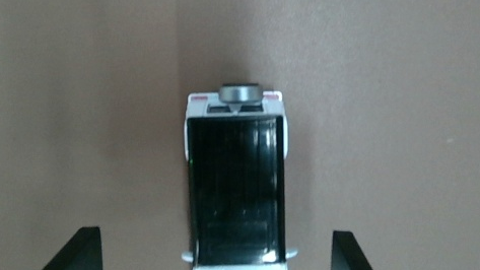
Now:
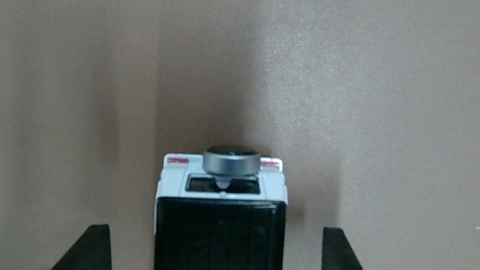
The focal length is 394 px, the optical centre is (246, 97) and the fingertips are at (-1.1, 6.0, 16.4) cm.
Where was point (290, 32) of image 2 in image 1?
out of view
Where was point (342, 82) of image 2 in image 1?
[327, 28]
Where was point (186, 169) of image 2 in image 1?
[206, 101]
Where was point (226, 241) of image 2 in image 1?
[240, 147]
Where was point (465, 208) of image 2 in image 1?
[436, 125]
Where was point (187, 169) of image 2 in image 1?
[207, 101]
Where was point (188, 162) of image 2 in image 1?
[207, 98]
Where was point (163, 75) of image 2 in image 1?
[181, 34]
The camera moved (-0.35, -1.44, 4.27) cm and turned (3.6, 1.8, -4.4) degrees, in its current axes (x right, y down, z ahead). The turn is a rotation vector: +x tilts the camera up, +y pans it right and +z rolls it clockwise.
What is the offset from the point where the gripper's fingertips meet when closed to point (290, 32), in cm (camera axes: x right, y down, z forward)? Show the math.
Match in image 1: out of view, so can't triangulate
Depth by eye ≈ 17.7 cm
Right of the camera = (x − centre x) × depth / focal length = (290 − 246) × 17.7 / 394 = 2.0 cm
Down from the camera = (y − centre y) × depth / focal length = (32 − 97) × 17.7 / 394 = -2.9 cm
Offset = (right, down, depth) − fingertips = (2.0, -2.9, 17.7) − (-1.1, 6.0, 16.4) = (3.1, -8.9, 1.3) cm
Between the fingers? no
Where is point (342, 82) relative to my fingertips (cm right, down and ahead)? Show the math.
Match in image 1: (327, 28)
Lens distortion: small
Corrected for the turn = (327, 28) rotated by (-3.6, -1.8, 4.4) degrees = (318, 59)
Disparity in x = 318 − 342 = -24 px
Pixels from centre = 318 − 246 = 72 px
Depth = (focal length × move right − pixels from centre × move ahead) / disparity = (394 × (-0.35) − 72 × 4.27) / (-24) = (-137.9 − 307.44) / (-24) = -445.34 / (-24) = 18.6 cm
Right of the camera = (x − centre x) × depth / focal length = (342 − 246) × 18.6 / 394 = 4.5 cm
Down from the camera = (y − centre y) × depth / focal length = (82 − 97) × 18.6 / 394 = -0.7 cm
Offset = (right, down, depth) − fingertips = (4.5, -0.7, 18.6) − (-1.1, 6.0, 16.4) = (5.6, -6.7, 2.2) cm
Between the fingers? no
